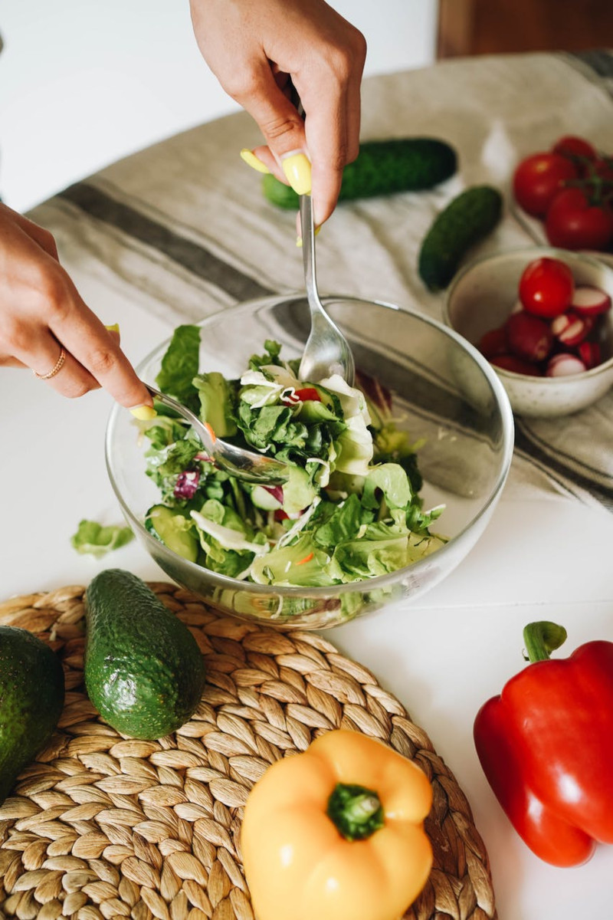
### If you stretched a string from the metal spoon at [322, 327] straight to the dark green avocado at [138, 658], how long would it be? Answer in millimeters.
around 227 mm

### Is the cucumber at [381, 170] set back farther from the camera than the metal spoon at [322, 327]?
yes

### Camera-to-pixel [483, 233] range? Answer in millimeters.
around 943 mm

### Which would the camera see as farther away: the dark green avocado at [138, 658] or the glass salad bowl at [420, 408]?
the glass salad bowl

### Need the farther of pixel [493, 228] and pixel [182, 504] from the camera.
pixel [493, 228]

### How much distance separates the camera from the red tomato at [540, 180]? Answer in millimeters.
around 942 mm

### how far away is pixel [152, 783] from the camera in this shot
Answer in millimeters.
around 668 mm

